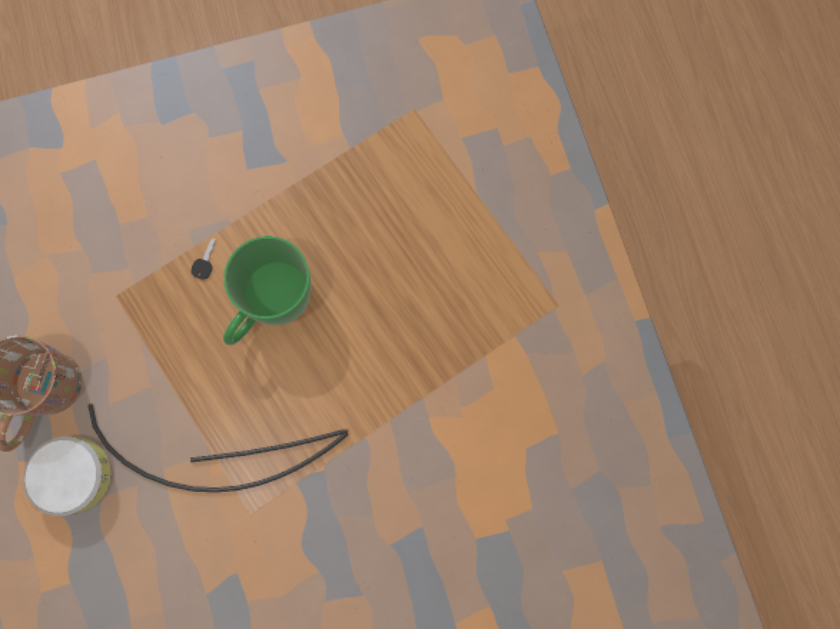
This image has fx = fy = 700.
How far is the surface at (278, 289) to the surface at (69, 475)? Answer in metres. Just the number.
0.306
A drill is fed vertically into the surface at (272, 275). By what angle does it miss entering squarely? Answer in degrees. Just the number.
0
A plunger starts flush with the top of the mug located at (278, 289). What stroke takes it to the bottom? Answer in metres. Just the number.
0.071
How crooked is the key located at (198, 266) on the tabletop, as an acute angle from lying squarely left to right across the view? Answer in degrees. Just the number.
70
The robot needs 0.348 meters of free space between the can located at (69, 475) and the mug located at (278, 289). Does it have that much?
No
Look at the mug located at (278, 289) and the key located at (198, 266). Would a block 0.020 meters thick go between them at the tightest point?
Yes
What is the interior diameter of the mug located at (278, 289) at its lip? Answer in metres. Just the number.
0.087
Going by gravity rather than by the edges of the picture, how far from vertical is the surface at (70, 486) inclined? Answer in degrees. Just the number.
90
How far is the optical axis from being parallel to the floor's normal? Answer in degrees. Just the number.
12
